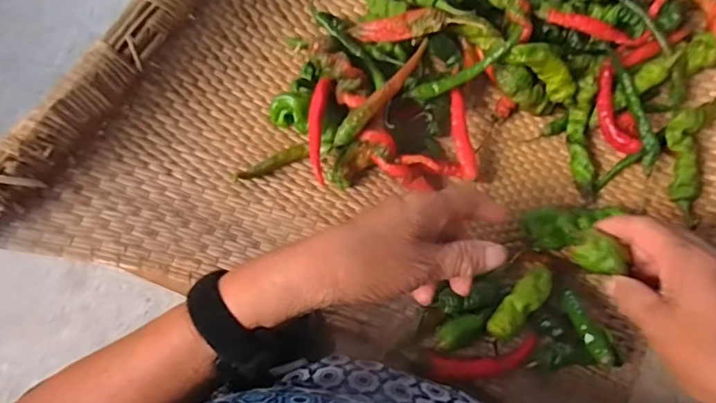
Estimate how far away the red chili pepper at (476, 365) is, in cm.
38.9
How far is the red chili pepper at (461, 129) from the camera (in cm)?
46.7
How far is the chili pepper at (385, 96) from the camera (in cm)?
44.6
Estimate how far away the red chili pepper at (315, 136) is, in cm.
44.6
